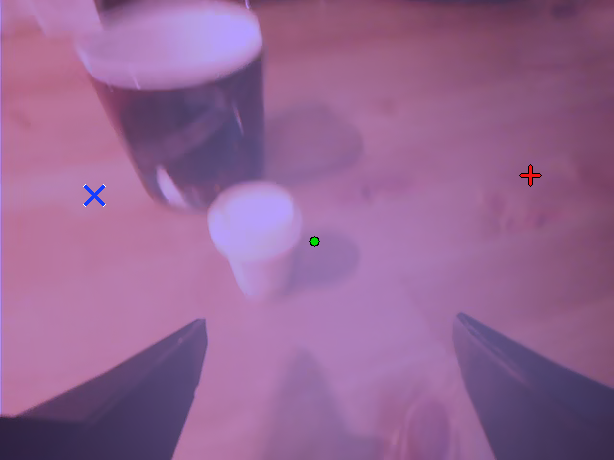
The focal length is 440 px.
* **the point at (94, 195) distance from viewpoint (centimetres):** 24
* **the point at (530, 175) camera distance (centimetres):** 25
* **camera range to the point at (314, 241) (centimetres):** 22
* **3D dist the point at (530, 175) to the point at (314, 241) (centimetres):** 13
